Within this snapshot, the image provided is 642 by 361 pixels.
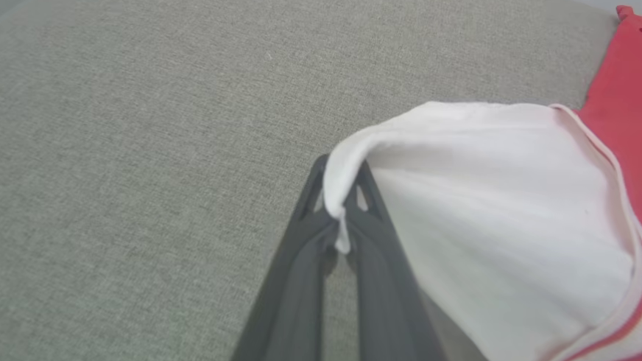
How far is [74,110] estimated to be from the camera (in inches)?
8.00

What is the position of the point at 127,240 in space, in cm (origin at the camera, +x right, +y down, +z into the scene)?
(-8.6, 2.6, 17.2)

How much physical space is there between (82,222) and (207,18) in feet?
0.499

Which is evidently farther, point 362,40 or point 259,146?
point 362,40

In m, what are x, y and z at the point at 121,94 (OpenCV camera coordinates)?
(-0.113, -0.049, 0.210)

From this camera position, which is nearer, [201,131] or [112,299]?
[112,299]

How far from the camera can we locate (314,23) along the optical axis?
0.820 ft

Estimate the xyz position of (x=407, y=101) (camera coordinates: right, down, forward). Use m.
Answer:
(0.053, -0.049, 0.215)

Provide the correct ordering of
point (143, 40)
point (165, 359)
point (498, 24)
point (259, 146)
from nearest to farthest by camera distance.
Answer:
point (165, 359) → point (259, 146) → point (143, 40) → point (498, 24)

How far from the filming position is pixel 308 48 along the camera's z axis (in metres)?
0.235

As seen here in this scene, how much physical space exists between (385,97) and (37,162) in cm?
18.7

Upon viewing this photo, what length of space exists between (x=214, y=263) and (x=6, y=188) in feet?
0.359

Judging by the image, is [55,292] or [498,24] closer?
[55,292]

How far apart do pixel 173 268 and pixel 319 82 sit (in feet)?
0.419

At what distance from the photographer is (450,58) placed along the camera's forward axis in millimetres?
242

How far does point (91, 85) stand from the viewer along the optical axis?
0.697ft

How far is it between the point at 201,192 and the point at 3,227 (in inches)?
3.45

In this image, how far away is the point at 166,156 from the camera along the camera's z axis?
0.191 metres

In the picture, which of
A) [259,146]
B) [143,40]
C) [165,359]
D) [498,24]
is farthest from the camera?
[498,24]

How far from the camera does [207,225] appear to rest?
6.91 inches

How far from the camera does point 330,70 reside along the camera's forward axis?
22.6cm

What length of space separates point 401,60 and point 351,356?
0.584ft

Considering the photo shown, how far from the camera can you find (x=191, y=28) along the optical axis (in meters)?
0.241
